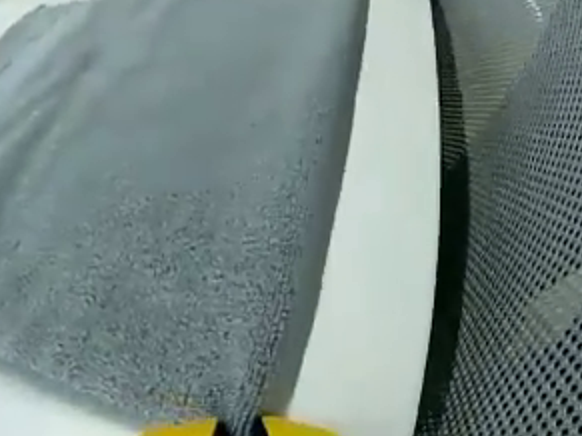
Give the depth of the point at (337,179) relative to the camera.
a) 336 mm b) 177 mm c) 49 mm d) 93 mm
b

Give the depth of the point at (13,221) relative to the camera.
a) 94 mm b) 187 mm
b

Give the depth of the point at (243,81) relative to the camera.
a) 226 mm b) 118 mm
a

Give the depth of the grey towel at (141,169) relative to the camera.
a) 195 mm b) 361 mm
a

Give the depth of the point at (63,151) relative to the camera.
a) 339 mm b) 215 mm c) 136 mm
b

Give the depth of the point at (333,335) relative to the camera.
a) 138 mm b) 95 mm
a

